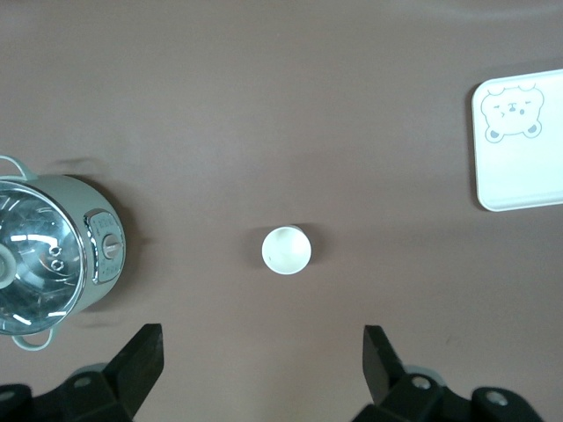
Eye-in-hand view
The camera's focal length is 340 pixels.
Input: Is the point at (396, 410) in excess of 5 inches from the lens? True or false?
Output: False.
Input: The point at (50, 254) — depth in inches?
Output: Approx. 22.4 inches.
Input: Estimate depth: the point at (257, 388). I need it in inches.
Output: Approx. 26.2 inches.
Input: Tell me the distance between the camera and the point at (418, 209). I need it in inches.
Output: Approx. 23.7 inches.
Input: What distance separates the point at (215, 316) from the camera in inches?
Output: Approx. 25.6 inches.
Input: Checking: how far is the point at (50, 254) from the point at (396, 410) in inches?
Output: Approx. 25.2 inches.
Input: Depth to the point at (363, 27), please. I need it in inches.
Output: Approx. 22.3 inches.
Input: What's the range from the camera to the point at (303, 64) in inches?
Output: Approx. 22.8 inches.
